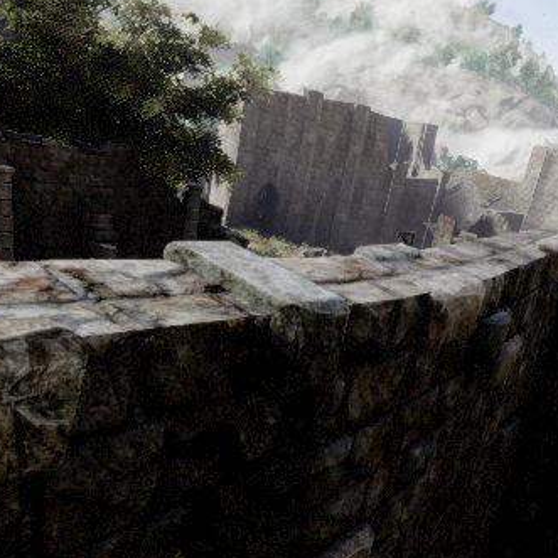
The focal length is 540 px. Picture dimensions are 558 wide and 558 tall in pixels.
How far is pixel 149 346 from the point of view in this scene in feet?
5.51

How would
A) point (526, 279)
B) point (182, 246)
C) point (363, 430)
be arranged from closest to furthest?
point (182, 246), point (363, 430), point (526, 279)

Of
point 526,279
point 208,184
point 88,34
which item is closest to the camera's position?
point 526,279

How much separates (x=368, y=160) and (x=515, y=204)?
13934 mm

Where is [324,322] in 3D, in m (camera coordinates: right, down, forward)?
(0.18, 0.17, 2.09)

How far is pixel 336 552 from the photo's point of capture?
3059 mm

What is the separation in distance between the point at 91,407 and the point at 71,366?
23 centimetres

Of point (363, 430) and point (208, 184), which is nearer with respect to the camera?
point (363, 430)

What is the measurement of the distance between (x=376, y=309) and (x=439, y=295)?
21.4 inches

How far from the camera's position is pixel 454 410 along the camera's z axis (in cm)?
396

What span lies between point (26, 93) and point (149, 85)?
18.0 feet

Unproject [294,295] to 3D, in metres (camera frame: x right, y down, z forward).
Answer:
(0.07, 0.07, 2.09)

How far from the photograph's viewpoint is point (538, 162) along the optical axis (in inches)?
1750

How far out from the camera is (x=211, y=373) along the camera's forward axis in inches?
75.2

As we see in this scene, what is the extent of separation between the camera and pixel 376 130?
4696 centimetres

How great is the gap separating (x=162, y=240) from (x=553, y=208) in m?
34.7

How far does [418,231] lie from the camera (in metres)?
51.4

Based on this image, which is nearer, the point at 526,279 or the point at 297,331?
the point at 297,331

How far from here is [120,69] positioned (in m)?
22.0

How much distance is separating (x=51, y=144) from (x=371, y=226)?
32919mm

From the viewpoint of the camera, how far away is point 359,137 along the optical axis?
46352mm

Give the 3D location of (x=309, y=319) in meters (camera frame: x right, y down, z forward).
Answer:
(0.12, 0.15, 2.02)

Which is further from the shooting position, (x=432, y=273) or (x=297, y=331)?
(x=432, y=273)
